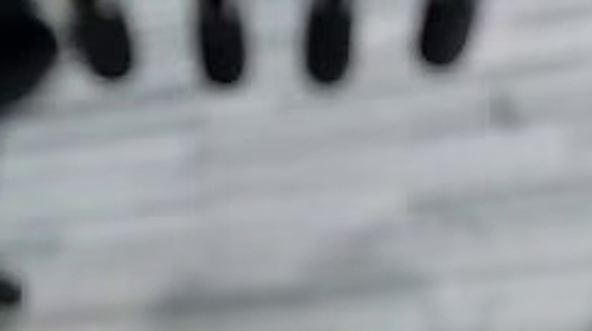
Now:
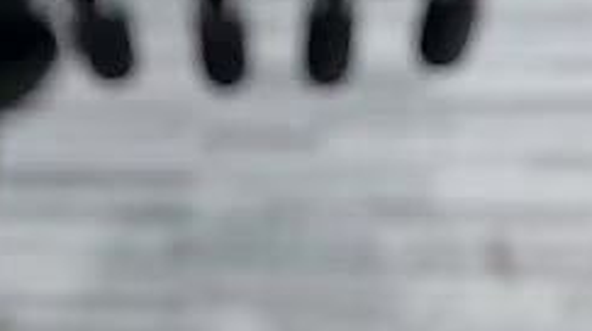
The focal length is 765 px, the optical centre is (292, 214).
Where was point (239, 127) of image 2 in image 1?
hidden
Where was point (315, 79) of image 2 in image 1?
on the gripper
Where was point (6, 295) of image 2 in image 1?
[56, 227]
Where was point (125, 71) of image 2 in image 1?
on the gripper
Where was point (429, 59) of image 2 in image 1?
on the gripper
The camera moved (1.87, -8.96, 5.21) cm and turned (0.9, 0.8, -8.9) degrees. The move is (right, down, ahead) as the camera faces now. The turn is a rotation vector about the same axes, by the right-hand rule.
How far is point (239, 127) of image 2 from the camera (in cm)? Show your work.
In image 1: hidden, so can't triangulate
Estimated depth ≈ 74.5 cm
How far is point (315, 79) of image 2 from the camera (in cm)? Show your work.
In image 1: it moves with the camera, so can't triangulate
Estimated depth ≈ 17.3 cm
